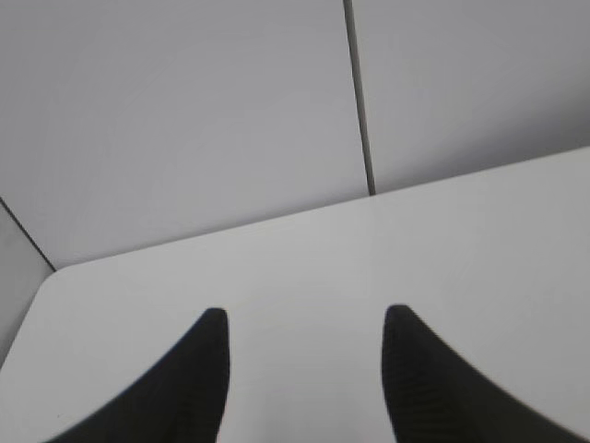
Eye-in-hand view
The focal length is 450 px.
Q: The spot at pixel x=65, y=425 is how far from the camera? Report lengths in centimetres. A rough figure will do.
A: 36
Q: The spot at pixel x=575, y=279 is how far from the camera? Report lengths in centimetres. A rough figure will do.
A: 37
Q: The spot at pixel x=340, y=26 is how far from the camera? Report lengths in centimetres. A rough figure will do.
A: 41
